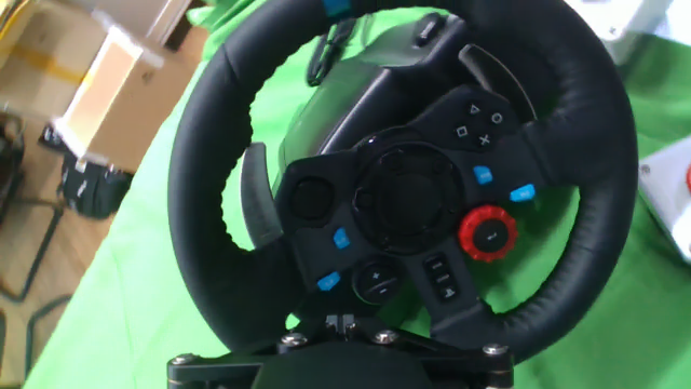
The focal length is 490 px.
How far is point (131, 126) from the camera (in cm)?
175.9
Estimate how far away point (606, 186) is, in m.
0.292
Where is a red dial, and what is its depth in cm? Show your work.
Position in the image: (488, 232)
Endpoints: (468, 253), (508, 213)
Apparent size = √((508 − 468)² + (253 − 213)²) = 57 px
True size ≈ 3.5 cm
Depth = focal length × true size ÷ apparent size = 490 × 3.5 ÷ 57 = 30.1 cm
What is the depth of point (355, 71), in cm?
39.5
